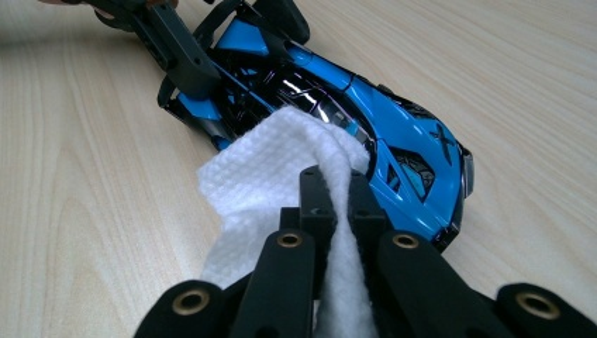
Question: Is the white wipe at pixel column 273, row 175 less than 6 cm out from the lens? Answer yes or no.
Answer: no

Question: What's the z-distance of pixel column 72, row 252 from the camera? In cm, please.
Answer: 14 cm

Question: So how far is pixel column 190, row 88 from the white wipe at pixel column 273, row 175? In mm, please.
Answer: 75 mm

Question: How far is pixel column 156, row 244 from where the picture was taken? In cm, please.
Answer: 14 cm

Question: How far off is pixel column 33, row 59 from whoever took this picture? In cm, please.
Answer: 24 cm

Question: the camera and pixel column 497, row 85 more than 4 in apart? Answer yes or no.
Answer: yes

